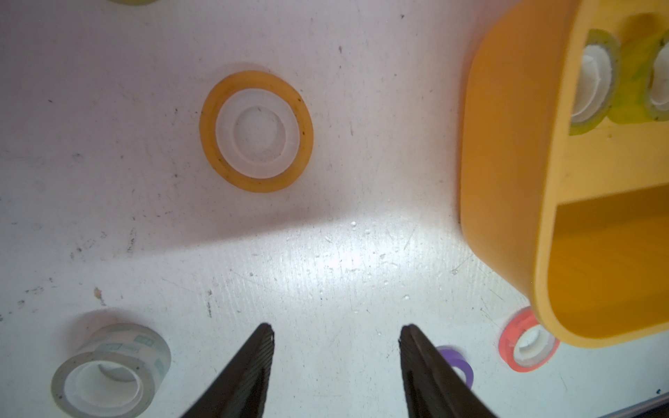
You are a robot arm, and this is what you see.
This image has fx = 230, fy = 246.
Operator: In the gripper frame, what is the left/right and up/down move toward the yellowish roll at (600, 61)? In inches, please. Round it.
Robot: right: 6 and up: 4
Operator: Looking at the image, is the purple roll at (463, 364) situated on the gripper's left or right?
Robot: right
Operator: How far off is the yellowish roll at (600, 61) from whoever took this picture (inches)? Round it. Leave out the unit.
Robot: 5
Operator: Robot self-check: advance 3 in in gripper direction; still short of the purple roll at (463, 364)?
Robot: No
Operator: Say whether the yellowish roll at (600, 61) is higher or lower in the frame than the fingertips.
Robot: Higher
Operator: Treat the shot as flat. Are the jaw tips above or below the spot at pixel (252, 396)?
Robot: Above
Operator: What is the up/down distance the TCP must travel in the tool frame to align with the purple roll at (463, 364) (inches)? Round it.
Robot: down: 4
